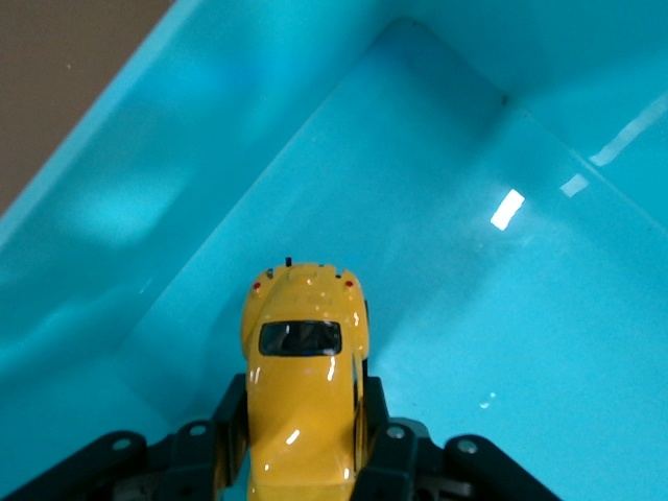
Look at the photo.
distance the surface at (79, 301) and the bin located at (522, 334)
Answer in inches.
7.0 in
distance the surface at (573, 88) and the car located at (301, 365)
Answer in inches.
5.6 in
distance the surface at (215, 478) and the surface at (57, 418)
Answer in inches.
3.7 in
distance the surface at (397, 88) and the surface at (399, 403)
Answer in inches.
5.7 in
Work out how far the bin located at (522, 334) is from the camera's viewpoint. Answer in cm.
18.2 cm
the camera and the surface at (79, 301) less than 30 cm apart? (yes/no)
yes
